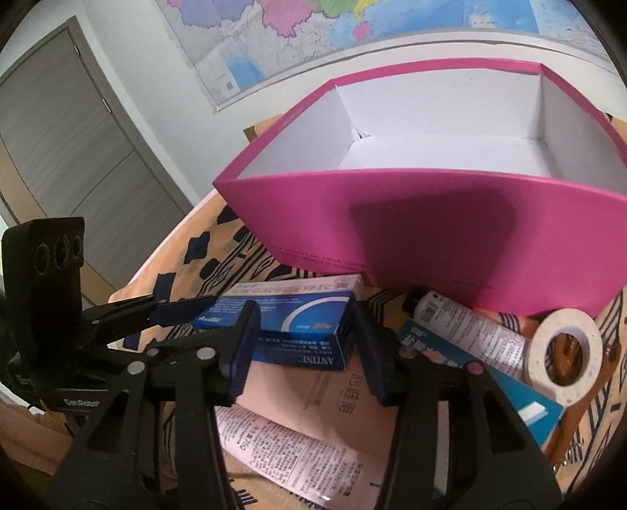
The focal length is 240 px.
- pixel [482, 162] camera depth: 199 millimeters.
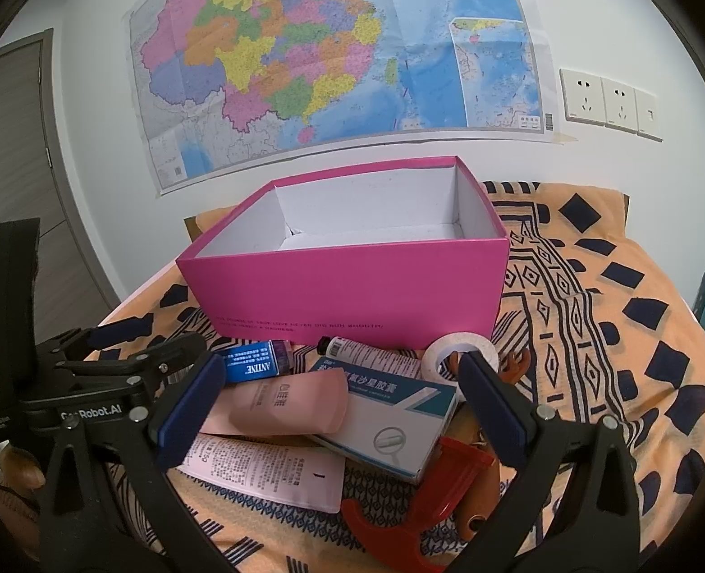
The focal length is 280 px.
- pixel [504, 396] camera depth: 77 millimeters.
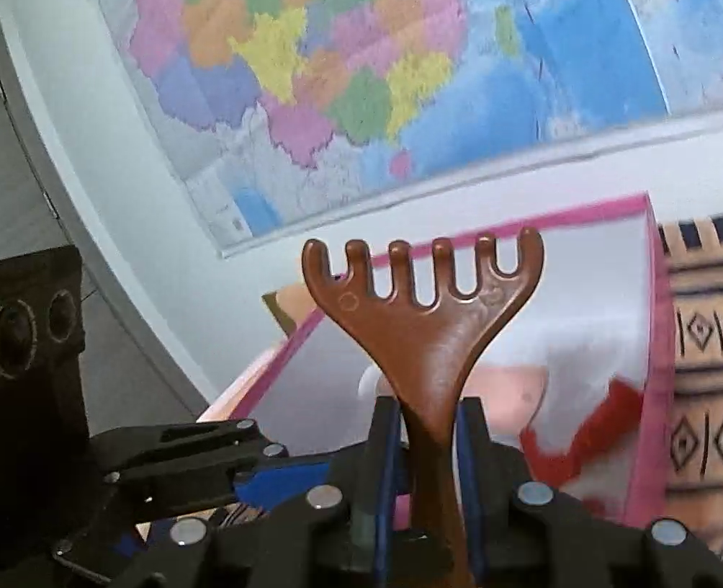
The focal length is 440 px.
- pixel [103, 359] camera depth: 1306 millimeters.
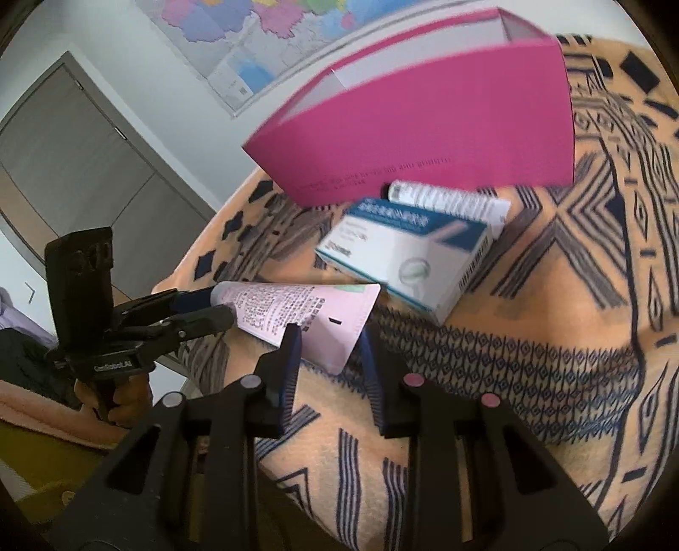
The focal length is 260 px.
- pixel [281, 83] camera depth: 505 millimeters.
